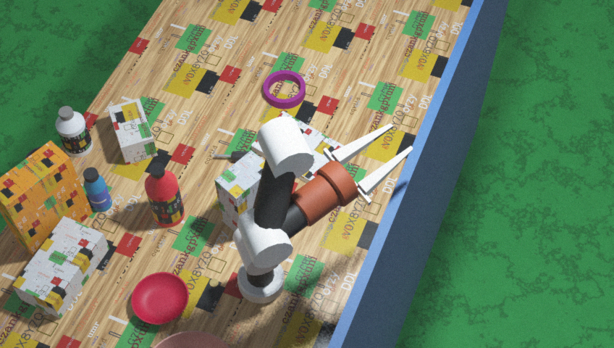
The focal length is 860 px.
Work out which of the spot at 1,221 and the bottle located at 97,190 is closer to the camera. bottle located at 97,190
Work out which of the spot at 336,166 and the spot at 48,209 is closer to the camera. spot at 336,166
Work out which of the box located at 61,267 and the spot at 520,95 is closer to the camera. box located at 61,267
